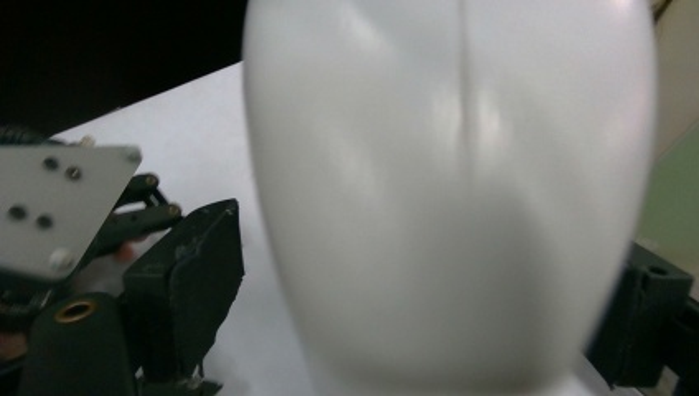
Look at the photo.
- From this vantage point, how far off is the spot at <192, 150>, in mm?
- 307 mm
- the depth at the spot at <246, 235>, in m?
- 0.255 m
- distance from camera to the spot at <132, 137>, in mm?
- 316 mm
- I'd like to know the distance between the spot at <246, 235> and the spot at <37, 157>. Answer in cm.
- 14.5 cm
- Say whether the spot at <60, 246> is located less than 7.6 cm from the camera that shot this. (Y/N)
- N
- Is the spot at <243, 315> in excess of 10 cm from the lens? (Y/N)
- Y
